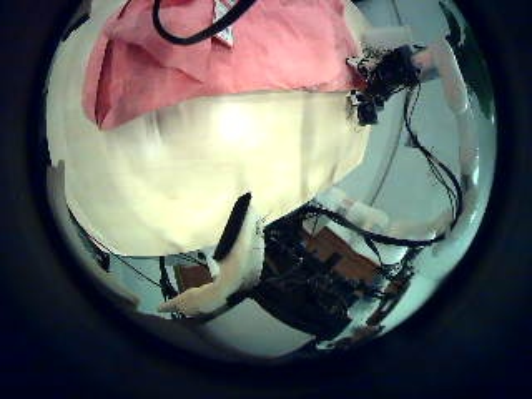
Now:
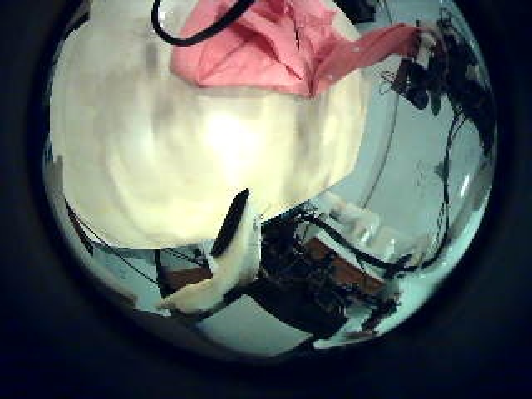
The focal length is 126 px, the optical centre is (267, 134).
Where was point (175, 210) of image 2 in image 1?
[172, 221]
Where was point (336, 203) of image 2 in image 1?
[343, 200]
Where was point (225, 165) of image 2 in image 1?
[213, 178]
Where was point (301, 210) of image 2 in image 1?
[307, 207]
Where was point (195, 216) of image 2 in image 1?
[192, 226]
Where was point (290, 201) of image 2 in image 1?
[294, 202]
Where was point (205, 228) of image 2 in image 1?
[204, 235]
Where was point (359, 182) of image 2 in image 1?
[370, 172]
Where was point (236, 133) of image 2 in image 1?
[220, 145]
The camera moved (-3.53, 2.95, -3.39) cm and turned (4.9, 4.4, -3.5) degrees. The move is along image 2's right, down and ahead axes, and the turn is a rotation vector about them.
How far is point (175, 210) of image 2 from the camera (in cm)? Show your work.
Same point in image 1: (172, 221)
Lens distortion: too large to triangulate
Estimated depth ~ 17.5 cm
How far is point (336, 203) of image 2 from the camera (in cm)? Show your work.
Same point in image 1: (343, 200)
Lens distortion: too large to triangulate
Estimated depth ~ 43.3 cm
